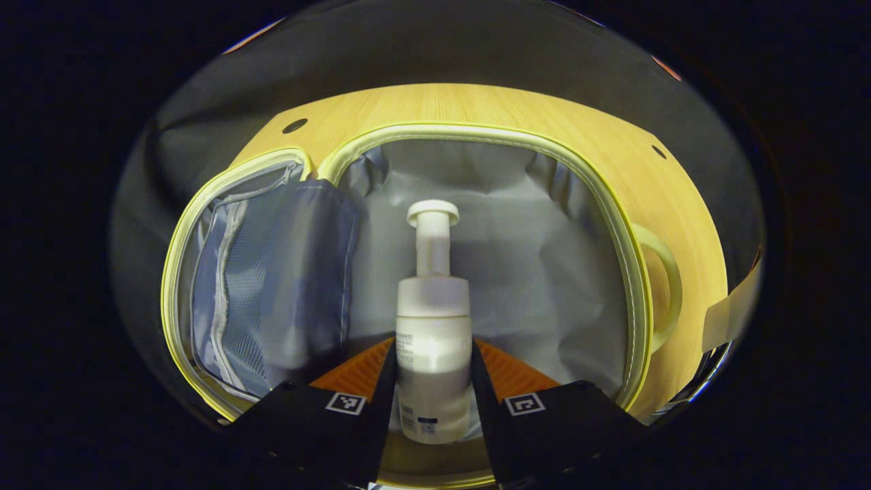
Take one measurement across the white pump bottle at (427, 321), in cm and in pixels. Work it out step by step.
True size ≈ 4.3 cm
Opposite edges: (395, 324), (471, 319)
Size in pixels = √((471 - 395)² + (324 - 319)²) = 76 px
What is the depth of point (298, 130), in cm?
29.8
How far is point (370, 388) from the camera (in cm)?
7.8
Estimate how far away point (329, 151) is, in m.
0.259
